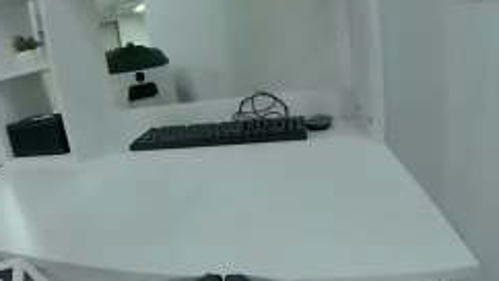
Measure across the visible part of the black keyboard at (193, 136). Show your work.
True size ≈ 41.4 cm
Edge pixels: (134, 141), (305, 127)
Apparent size = √((305 − 134)² + (141 − 127)²) = 172 px
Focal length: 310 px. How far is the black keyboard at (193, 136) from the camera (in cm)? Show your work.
Distance from the camera = focal length × true size ÷ apparent size = 310 × 41.4 ÷ 172 = 74.6 cm
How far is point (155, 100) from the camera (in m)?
1.53
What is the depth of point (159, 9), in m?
1.61
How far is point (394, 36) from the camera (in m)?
0.69
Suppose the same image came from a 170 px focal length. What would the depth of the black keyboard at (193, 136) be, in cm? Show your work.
Distance from the camera = focal length × true size ÷ apparent size = 170 × 41.4 ÷ 172 = 40.9 cm
